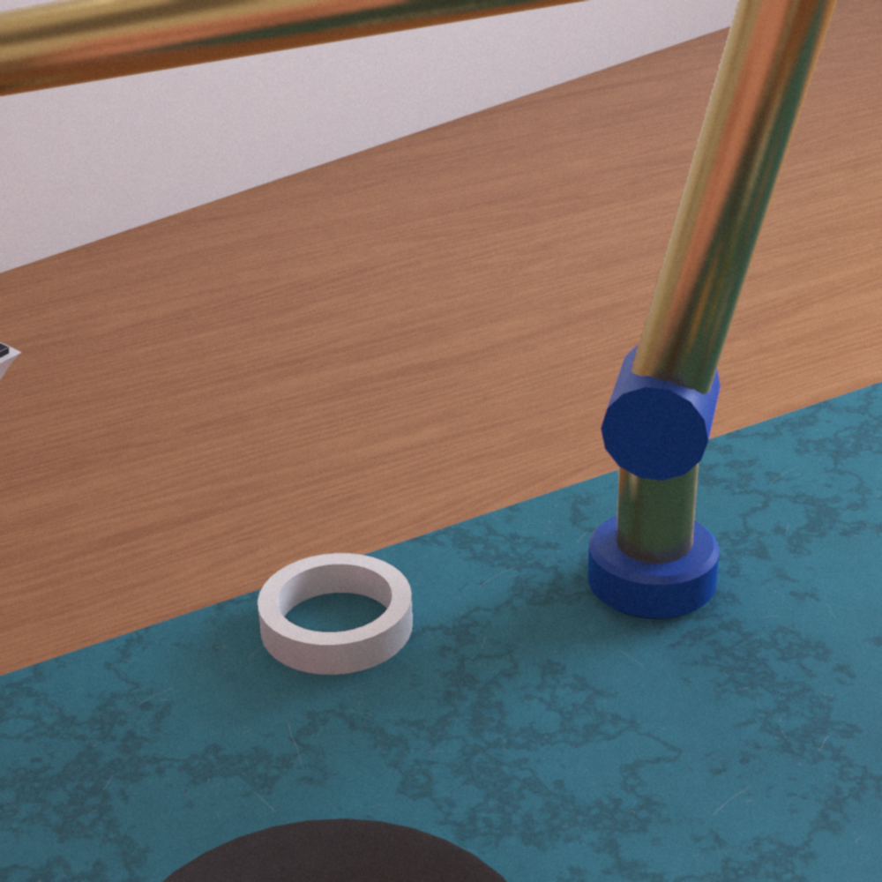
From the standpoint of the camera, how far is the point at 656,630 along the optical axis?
100.9cm

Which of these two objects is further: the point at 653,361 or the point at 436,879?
the point at 653,361

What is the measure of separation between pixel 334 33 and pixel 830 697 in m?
0.503

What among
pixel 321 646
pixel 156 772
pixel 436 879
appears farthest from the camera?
pixel 321 646

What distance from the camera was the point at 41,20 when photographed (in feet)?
3.084

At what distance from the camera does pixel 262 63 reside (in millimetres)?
3298

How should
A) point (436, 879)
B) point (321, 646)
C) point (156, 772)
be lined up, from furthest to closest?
point (321, 646) > point (156, 772) > point (436, 879)

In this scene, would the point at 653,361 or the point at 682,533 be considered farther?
the point at 682,533

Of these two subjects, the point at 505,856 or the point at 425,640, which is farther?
the point at 425,640

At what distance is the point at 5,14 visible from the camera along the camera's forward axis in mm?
956

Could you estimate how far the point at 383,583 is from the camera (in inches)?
40.54

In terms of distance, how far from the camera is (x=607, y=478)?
1173 millimetres

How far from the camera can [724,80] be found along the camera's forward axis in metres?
0.853

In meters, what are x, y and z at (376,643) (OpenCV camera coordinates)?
(-0.041, 0.129, 0.976)

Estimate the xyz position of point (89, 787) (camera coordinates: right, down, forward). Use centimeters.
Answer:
(-20.5, 20.2, 89.3)

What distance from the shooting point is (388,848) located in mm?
823

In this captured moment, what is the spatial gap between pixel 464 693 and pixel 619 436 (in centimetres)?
18.8

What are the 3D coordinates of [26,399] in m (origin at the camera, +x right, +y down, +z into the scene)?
(-0.699, -0.071, 2.578)

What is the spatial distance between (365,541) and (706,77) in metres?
2.279

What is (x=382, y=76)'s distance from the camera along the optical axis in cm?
355.4

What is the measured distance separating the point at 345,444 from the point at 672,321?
1.529 m

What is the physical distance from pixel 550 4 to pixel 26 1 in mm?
2245

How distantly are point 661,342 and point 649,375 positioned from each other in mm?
25
